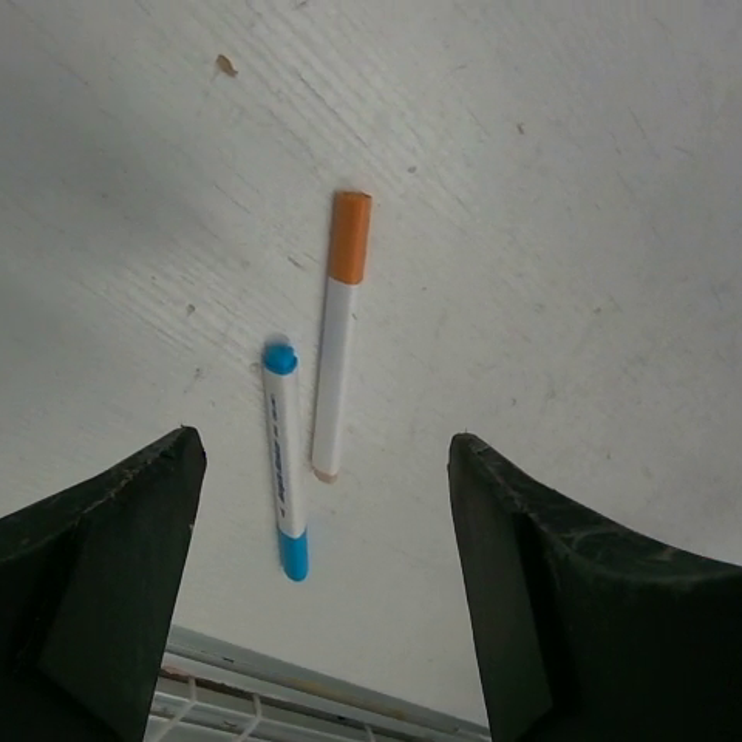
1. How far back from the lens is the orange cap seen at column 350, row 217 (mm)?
around 210 millimetres
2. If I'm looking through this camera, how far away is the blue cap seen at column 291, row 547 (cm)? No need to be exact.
around 28 centimetres
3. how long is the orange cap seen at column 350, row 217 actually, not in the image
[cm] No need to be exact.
around 3 centimetres
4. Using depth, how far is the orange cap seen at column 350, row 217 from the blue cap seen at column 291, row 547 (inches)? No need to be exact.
around 6 inches
